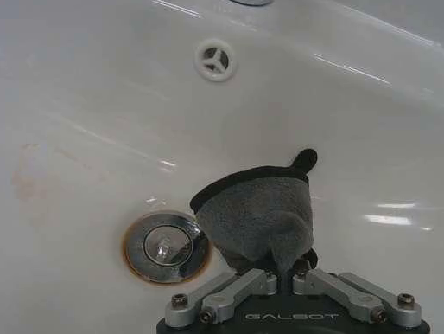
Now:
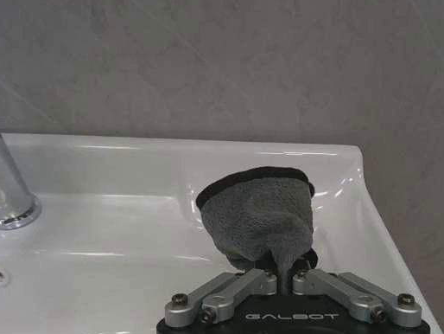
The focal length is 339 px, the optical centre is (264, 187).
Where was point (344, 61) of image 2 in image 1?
out of view
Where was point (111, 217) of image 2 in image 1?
[364, 39]
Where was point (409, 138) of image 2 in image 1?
out of view
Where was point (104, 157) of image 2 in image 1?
out of view
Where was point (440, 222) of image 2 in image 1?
out of view
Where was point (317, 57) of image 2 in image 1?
out of view
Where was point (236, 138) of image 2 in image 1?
out of view
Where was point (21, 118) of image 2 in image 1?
out of view
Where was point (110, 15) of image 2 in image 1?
out of view
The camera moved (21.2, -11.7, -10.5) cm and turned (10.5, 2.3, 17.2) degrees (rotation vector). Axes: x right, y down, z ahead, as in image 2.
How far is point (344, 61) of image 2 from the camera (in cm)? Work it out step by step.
In image 1: out of view, so can't triangulate
Depth ≈ 37.8 cm
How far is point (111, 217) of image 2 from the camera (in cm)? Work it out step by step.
In image 1: (364, 39)
Lens distortion: small
Corrected for the turn = (364, 39) rotated by (-10.5, -2.3, -17.2) degrees = (308, 89)
Disparity in x = 308 − 111 = 197 px
Pixels from centre = 308 − 264 = 44 px
Depth = (focal length × move right − pixels from centre × move ahead) ÷ disparity = (339 × 21.2 − 44 × (-10.5)) ÷ 197 = (7186.8 − (-462)) ÷ 197 = 7648.8 ÷ 197 = 38.8 cm
